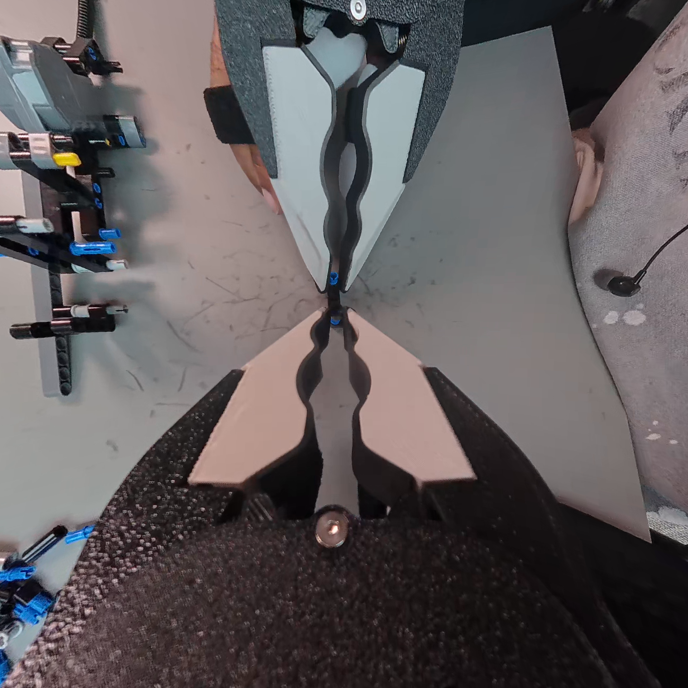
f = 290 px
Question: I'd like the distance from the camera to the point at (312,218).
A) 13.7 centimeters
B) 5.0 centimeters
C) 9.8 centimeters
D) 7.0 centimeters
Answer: A) 13.7 centimeters

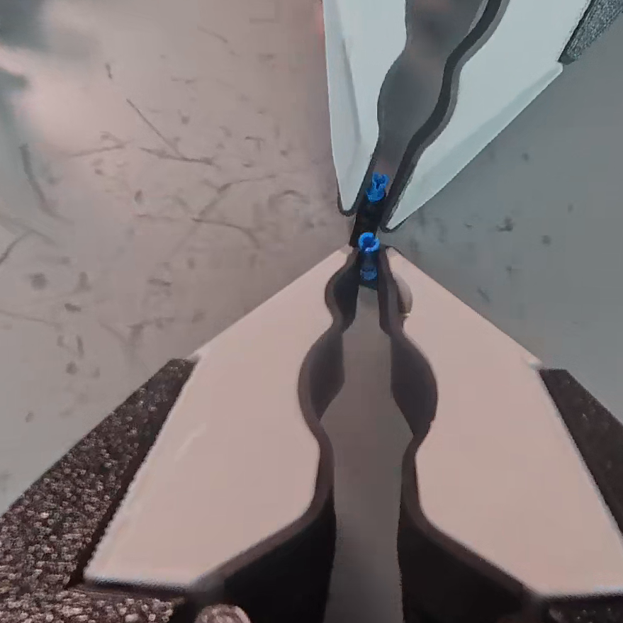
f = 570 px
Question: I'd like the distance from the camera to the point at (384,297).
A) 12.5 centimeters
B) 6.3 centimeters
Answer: A) 12.5 centimeters

